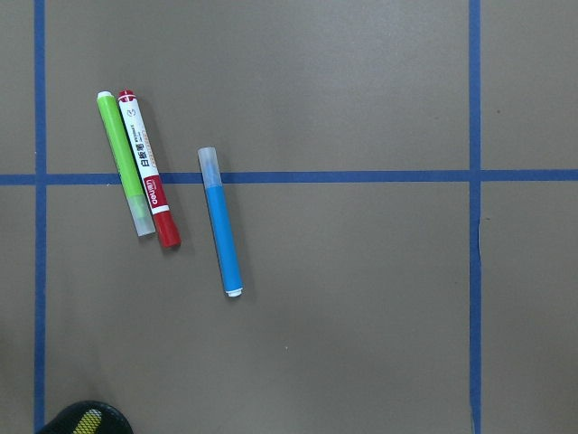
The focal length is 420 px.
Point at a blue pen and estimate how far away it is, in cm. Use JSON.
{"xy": [208, 155], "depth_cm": 36.7}
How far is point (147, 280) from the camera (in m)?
0.380
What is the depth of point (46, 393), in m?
0.381
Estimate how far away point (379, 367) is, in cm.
37.2
